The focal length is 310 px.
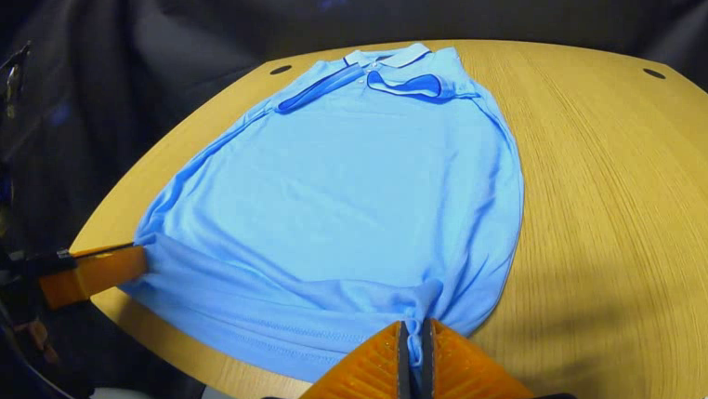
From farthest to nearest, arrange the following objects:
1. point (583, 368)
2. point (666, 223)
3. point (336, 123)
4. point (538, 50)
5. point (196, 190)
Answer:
point (538, 50) > point (336, 123) > point (196, 190) > point (666, 223) > point (583, 368)

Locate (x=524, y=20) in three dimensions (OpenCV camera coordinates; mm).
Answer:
(364, -479, 487)

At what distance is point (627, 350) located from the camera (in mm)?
87

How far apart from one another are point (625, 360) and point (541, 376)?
2.06 inches

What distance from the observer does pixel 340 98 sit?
392mm

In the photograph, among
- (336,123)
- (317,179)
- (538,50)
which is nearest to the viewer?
(317,179)

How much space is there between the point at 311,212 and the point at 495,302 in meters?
0.151

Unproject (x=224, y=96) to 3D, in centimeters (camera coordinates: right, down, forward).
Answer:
(-29.8, -25.2, 58.1)

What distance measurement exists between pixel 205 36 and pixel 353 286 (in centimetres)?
85.8

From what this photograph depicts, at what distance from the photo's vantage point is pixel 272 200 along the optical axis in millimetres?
254

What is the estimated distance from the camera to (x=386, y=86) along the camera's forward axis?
15.15 inches

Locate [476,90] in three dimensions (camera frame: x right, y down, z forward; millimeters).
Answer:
(141, -151, 314)

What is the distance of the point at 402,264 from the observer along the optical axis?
0.176 metres

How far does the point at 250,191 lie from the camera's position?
27.2cm

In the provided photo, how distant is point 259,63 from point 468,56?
22.61 inches

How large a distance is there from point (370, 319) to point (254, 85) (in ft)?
1.954

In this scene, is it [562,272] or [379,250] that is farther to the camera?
[379,250]

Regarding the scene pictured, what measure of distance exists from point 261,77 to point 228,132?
1.008ft

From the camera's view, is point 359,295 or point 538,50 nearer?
point 359,295

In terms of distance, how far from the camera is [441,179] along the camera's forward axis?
0.729 feet

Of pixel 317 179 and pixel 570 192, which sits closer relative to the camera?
pixel 570 192

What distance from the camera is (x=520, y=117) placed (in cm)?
27.1

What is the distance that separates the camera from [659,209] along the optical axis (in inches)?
5.36
